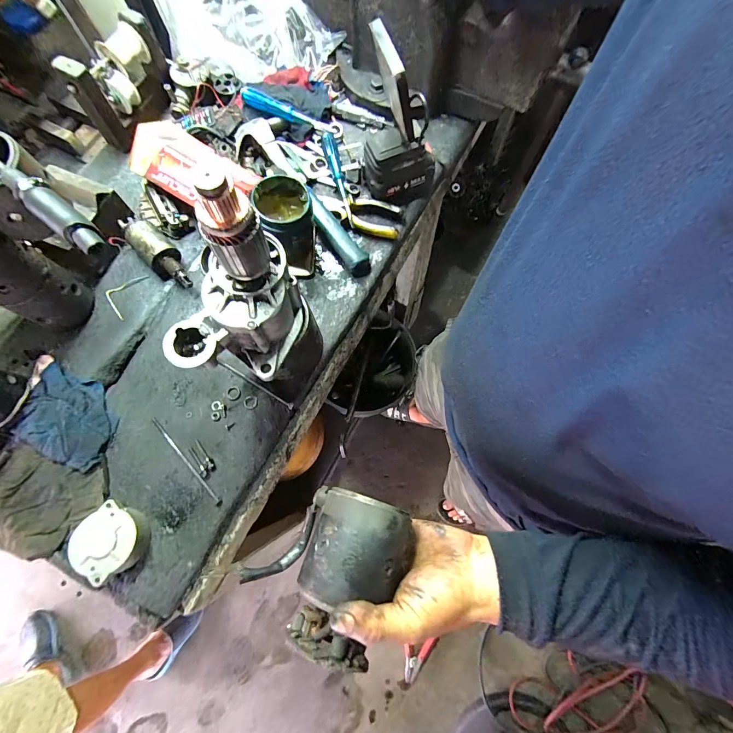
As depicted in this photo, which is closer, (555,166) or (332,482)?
(555,166)

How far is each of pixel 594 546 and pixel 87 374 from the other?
0.687m

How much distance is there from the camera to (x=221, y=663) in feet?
3.768

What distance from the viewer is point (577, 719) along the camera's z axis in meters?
1.069

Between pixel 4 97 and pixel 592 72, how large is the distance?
8.563 ft

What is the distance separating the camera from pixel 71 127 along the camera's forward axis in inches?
32.13

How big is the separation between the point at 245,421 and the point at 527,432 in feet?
1.350

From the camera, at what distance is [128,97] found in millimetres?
603

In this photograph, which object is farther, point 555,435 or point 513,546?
point 513,546

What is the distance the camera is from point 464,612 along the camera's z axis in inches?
10.36

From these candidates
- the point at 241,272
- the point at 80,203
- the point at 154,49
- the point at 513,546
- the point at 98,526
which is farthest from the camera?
the point at 154,49

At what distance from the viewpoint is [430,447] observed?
1314mm

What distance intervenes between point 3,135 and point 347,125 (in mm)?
503

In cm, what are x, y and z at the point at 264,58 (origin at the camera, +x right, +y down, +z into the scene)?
(-19.5, -58.8, 67.9)

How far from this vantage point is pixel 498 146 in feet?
4.198

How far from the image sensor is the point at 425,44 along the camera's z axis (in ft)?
1.910

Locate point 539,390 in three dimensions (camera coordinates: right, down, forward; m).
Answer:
(0.123, 0.017, 0.254)

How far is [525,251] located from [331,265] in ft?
1.336

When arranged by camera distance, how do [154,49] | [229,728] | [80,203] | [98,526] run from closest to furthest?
[98,526]
[80,203]
[154,49]
[229,728]

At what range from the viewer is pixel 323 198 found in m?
0.635

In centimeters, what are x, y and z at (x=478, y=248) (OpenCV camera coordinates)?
(45.9, -48.3, 145.6)

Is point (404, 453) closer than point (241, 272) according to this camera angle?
No

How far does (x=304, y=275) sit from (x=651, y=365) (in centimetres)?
51.4
